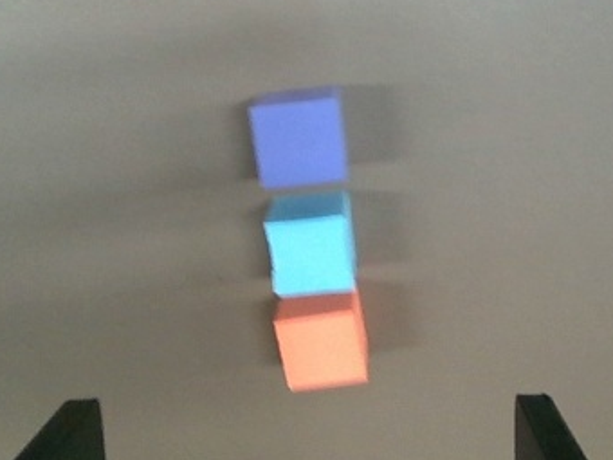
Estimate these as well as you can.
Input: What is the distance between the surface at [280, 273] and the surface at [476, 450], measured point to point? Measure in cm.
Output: 27.0 cm.
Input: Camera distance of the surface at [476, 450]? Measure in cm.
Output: 65.4 cm.
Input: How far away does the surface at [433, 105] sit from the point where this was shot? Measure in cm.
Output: 53.5 cm.
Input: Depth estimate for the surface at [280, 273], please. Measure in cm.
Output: 53.9 cm.
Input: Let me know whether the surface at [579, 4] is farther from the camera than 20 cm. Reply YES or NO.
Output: YES.
